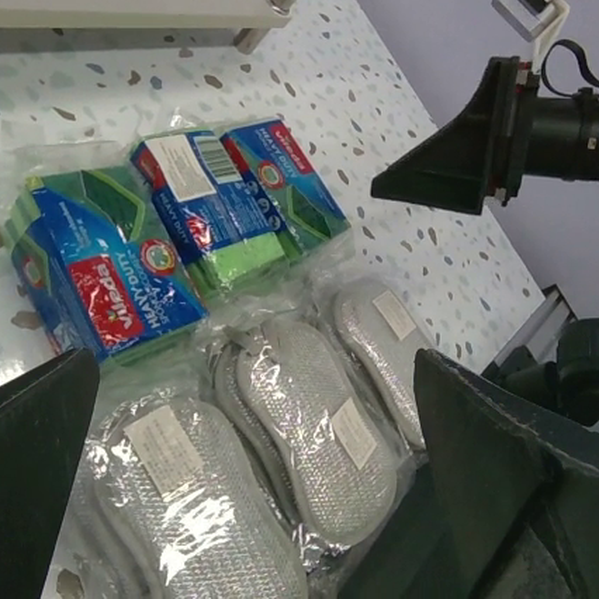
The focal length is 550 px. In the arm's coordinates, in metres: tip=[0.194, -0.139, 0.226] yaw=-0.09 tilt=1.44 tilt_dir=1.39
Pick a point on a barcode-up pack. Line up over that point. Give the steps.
Barcode-up pack: at (225, 241)
Going straight down, the gripper lands at: (33, 485)
Gap right in the picture ≈ 0.074 m
Gap up in the picture ≈ 0.157 m
Picture right, in the arm's axes = (cos(yaw), sin(yaw)) = (cos(-0.09), sin(-0.09)) = (0.996, -0.090)
Picture up, in the arm's axes = (-sin(yaw), cos(yaw)) = (0.090, 0.996)
Move = gap right * picture right + gap up * picture up = 0.074 * (0.996, -0.090) + 0.157 * (0.090, 0.996) = (0.088, 0.150) m
Target = tip + move = (0.194, -0.139) + (0.088, 0.150) = (0.282, 0.011) m
Distance to move = sqrt(0.088^2 + 0.150^2) = 0.174 m
Lined up already (within 0.02 m)? 0.174 >= 0.02, so no
